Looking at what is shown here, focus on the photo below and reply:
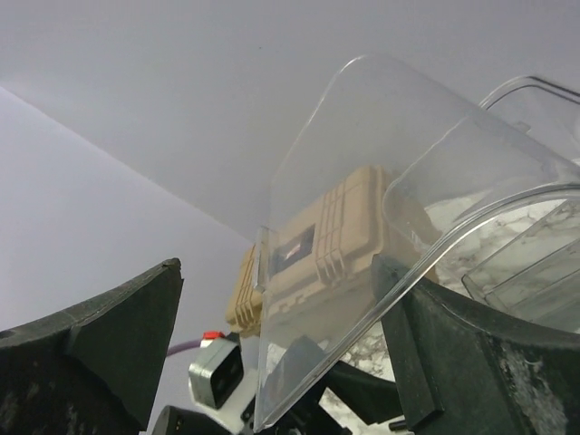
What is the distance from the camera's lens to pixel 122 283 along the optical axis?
88.6cm

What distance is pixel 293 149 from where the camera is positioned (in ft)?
2.507

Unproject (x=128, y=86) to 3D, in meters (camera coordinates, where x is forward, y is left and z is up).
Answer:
(0.756, 0.353, 0.287)

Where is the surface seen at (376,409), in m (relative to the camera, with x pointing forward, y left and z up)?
(0.306, -0.073, -0.164)

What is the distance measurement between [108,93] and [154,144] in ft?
0.497

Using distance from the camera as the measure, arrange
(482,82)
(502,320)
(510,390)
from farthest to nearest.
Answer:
1. (482,82)
2. (502,320)
3. (510,390)

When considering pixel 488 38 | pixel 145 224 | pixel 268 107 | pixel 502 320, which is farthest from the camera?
pixel 145 224

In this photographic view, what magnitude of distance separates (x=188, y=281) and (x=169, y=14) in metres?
0.655

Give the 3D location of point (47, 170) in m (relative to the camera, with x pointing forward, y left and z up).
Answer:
(0.866, 0.605, 0.122)

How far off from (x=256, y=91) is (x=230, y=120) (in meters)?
0.105

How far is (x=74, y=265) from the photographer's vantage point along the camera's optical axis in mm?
836

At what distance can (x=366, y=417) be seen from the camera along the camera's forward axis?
0.314 meters

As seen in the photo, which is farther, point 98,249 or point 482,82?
point 98,249

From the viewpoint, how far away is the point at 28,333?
0.075m

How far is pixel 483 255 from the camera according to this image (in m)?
0.621

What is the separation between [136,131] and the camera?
0.867m

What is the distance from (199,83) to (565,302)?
0.710 m

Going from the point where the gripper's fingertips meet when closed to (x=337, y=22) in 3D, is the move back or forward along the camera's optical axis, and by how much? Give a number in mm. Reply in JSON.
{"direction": "forward", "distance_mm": 390}

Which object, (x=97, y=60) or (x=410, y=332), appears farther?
(x=97, y=60)

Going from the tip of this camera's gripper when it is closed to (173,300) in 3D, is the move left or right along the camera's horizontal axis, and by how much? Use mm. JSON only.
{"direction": "left", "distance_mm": 41}

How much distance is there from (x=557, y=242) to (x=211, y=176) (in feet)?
2.442

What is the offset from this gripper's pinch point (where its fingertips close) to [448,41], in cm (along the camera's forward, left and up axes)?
(36.8, -23.4, 28.3)

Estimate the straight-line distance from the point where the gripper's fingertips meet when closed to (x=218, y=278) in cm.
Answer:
93.5

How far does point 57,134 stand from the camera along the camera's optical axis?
2.979 ft

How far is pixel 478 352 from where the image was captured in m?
0.068

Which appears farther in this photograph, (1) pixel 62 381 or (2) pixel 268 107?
(2) pixel 268 107

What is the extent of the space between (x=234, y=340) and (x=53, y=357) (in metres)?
0.251
